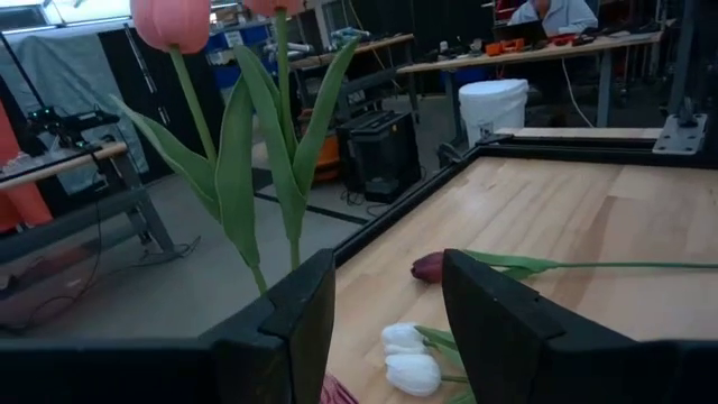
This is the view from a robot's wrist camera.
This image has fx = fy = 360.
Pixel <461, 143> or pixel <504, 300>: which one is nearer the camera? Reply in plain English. The nearer one is pixel <504, 300>.
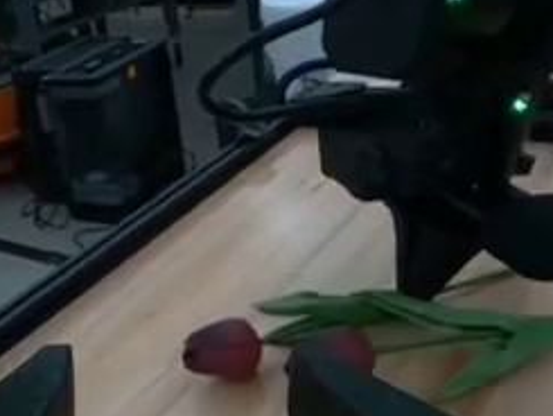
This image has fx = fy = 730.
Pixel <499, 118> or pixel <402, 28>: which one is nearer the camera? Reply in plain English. The nearer one is pixel <402, 28>.
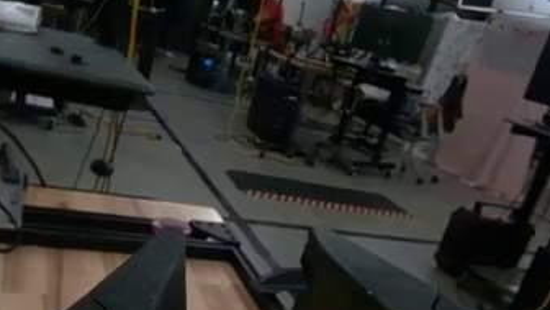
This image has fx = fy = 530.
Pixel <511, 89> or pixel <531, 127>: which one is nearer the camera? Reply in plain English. The nearer one is pixel <531, 127>.
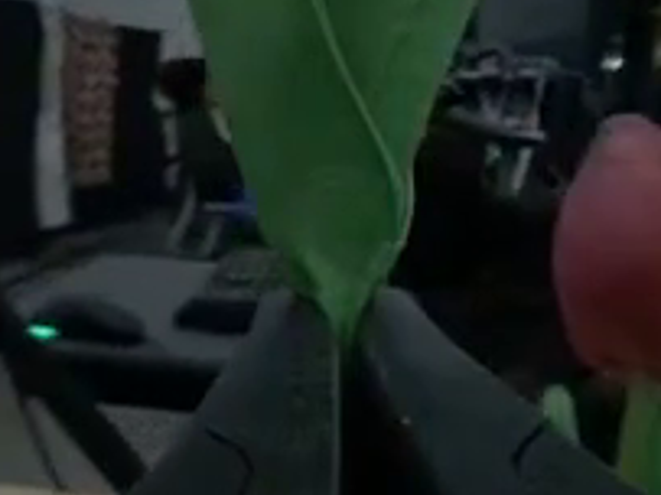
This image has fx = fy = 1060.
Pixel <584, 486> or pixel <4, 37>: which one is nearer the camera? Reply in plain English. The nearer one is pixel <584, 486>.
